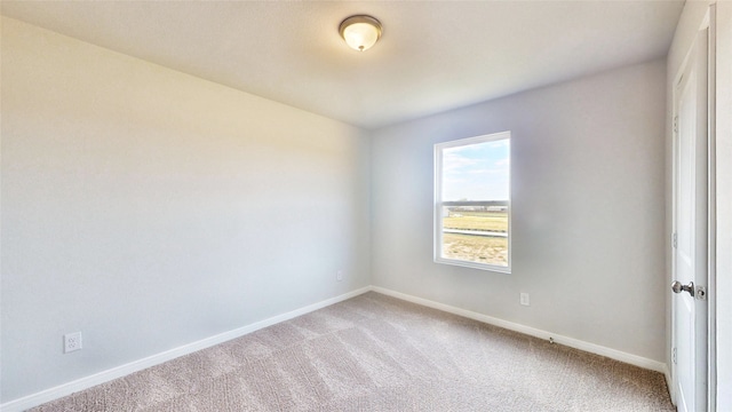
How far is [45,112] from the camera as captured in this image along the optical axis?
189cm

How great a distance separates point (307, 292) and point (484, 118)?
279 cm

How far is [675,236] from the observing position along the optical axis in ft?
6.08

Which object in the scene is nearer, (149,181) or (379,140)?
(149,181)

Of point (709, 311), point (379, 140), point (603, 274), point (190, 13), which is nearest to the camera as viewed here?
point (709, 311)

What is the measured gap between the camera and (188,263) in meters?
2.53

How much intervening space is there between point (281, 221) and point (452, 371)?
2162mm

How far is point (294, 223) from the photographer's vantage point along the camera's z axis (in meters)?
3.34

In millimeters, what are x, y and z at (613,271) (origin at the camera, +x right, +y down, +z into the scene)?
(2021, 537, 2383)

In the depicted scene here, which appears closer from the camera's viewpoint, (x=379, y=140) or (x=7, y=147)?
(x=7, y=147)

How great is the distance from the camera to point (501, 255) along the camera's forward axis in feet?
10.0

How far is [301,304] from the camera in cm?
340

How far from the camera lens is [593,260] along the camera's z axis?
2.47m

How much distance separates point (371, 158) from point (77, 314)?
3.37 meters

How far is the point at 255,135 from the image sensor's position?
9.75 feet

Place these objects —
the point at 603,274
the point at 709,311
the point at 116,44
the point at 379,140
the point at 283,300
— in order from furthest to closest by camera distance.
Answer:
the point at 379,140 > the point at 283,300 > the point at 603,274 > the point at 116,44 > the point at 709,311

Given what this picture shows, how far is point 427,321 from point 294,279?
5.06 ft

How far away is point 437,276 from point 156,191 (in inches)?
118

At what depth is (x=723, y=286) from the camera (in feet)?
3.40

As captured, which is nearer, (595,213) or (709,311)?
(709,311)

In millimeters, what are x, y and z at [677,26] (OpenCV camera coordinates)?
(1913, -1099, 1792)

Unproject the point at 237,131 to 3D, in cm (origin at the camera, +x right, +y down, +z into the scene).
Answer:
(-125, -73, 284)

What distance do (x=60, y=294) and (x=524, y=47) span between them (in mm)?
3583
